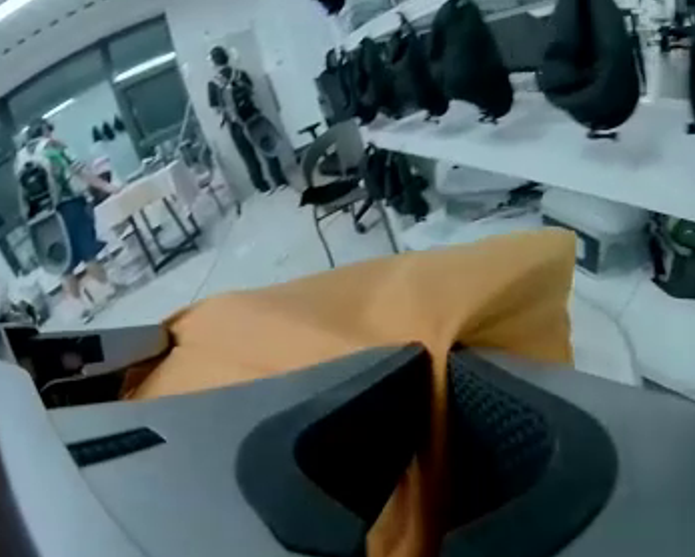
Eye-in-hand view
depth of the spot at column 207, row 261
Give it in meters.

approximately 2.41 m

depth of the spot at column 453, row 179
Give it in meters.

approximately 1.10 m

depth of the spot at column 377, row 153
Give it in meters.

approximately 1.03 m

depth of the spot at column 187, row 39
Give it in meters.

approximately 2.70 m

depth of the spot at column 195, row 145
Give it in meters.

approximately 3.36 m

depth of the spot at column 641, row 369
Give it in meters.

approximately 0.49 m

